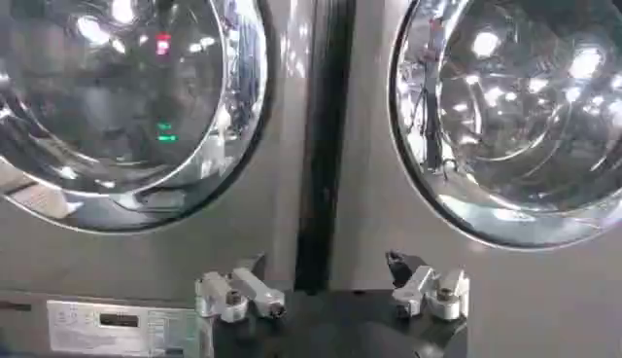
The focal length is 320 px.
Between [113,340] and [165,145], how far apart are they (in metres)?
0.351

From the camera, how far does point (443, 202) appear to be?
1.929 feet

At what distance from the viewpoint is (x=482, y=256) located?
0.605 meters

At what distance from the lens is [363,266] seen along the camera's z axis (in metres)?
0.606

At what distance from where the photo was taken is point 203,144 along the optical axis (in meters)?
0.538

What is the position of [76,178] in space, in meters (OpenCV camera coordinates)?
(-0.404, -0.012, 0.539)

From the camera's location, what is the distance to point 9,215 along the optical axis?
0.536 meters

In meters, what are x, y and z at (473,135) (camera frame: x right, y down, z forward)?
(0.286, -0.089, 0.577)

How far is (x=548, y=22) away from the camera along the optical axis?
53.5 centimetres

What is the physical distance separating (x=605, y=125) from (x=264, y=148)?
59.7 cm

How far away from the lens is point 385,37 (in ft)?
1.771

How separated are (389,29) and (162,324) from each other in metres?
0.632

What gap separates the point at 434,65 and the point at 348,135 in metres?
0.187

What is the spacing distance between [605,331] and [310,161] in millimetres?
665

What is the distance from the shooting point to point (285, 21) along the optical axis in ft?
1.786

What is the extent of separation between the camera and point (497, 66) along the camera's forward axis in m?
0.555

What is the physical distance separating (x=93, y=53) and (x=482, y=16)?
65.6 cm

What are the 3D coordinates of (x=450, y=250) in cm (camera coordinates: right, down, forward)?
(25.5, 12.2, 60.3)
